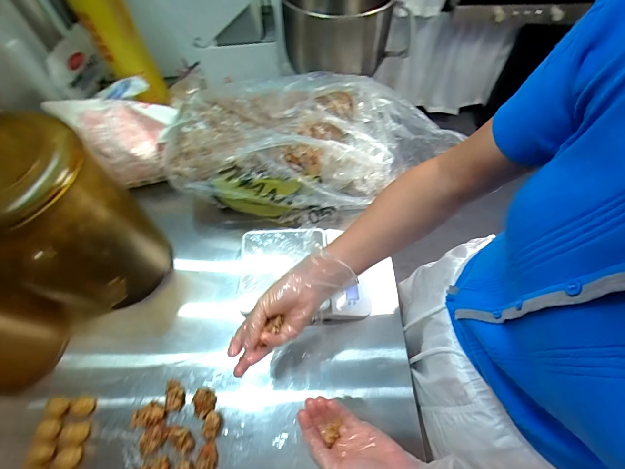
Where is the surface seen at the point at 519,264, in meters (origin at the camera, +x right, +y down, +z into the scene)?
(0.174, 0.025, 0.263)

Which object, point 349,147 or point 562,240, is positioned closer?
point 562,240

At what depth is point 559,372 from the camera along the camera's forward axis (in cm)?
22.4

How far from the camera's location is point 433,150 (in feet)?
1.947

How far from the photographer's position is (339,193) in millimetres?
545

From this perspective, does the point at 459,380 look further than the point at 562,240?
Yes

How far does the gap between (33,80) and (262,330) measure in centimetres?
65.1

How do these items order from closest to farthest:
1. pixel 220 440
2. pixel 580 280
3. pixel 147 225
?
pixel 580 280
pixel 220 440
pixel 147 225

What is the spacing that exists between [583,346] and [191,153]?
55.7 centimetres

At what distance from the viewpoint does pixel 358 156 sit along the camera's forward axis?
21.04 inches

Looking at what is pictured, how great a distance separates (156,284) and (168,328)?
9.4 centimetres

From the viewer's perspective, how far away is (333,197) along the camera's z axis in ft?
1.785

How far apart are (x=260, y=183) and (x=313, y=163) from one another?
4.34 inches

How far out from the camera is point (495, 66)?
5.738ft

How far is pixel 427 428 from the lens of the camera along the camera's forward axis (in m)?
0.518

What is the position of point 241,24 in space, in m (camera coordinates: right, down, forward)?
(-0.130, -0.387, 0.577)

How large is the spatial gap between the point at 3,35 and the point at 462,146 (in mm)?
750

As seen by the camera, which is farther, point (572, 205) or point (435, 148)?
point (435, 148)

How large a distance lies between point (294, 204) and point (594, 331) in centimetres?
43.5

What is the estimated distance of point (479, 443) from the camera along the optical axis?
0.369 metres

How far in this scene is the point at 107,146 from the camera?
59.5cm

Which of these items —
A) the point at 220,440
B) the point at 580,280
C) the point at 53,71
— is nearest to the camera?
the point at 580,280

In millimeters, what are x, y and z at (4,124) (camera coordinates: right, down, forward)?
(-373, -133, 379)
